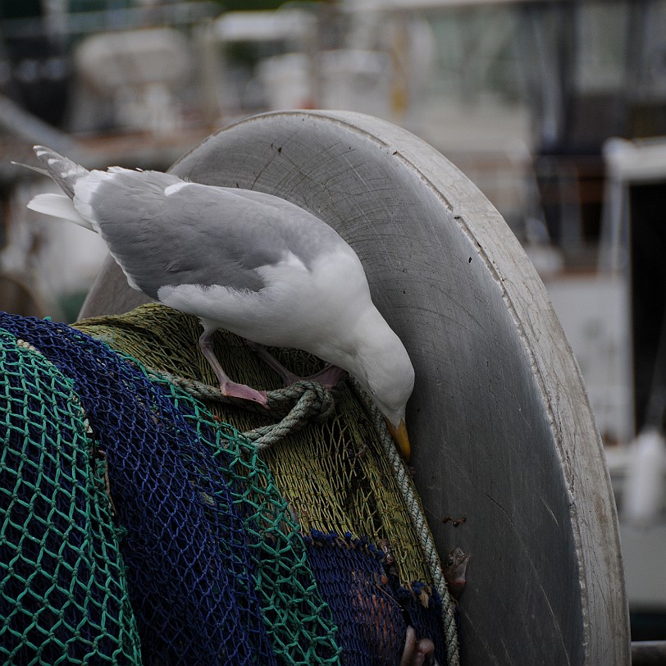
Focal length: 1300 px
lens-to-seagull distance: 153 centimetres
width across the seagull: 20 centimetres
